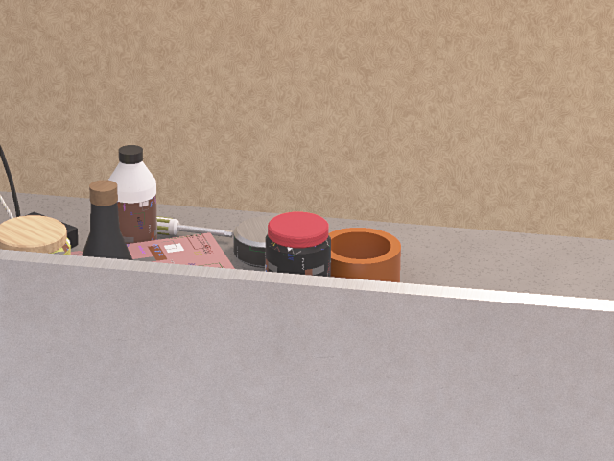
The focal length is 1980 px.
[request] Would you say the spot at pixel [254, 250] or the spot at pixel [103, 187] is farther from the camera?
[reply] spot at pixel [254, 250]
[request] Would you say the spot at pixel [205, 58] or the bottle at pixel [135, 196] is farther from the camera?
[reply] spot at pixel [205, 58]
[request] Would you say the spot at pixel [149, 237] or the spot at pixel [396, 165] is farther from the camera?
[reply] spot at pixel [396, 165]
